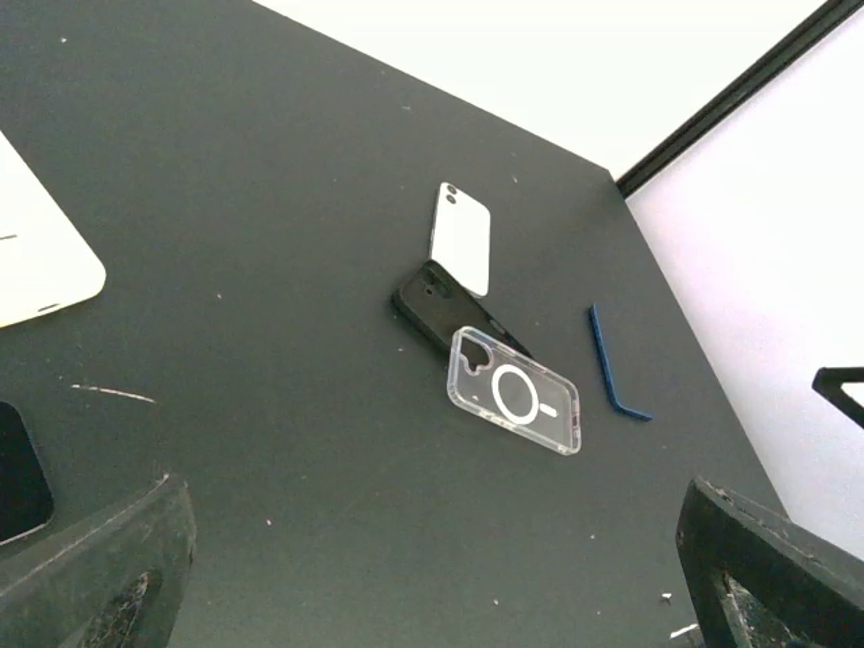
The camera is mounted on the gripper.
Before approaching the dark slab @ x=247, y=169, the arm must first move 162 millimetres to the left and 0 millimetres up.
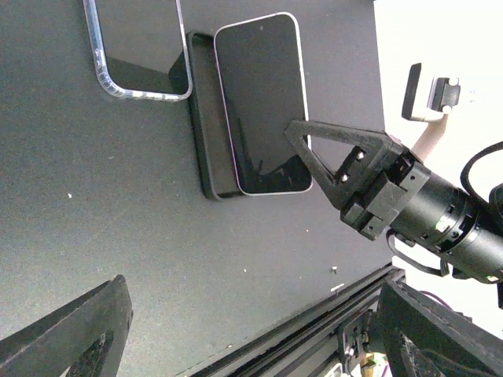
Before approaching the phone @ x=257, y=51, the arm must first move 1 millimetre to the right and 66 millimetres up.
